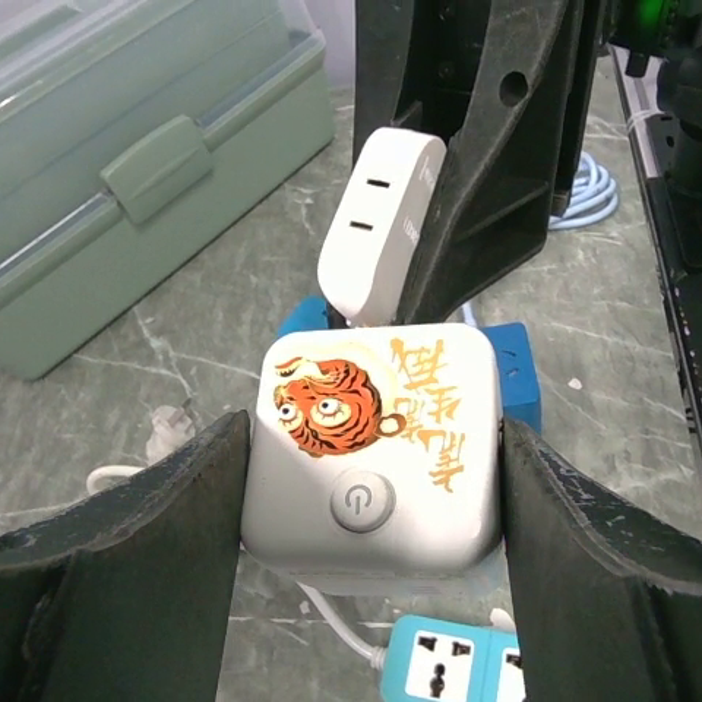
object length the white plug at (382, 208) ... 5.4 centimeters.
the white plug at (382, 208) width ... 2.3 centimeters.
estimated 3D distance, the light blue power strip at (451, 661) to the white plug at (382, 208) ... 27.7 centimeters.
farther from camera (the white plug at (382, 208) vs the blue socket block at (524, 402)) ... The blue socket block.
